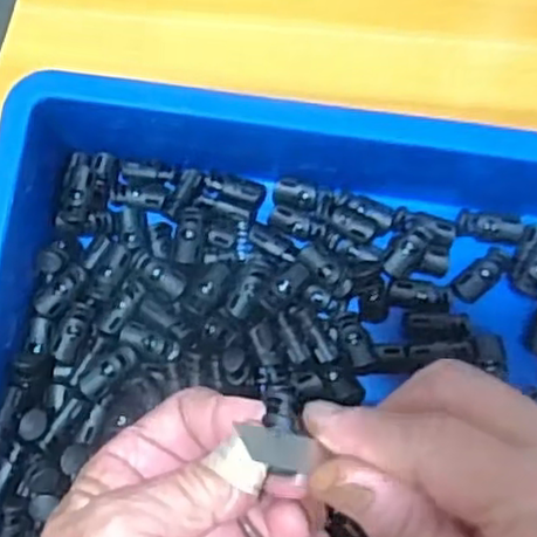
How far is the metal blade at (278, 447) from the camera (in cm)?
26.4
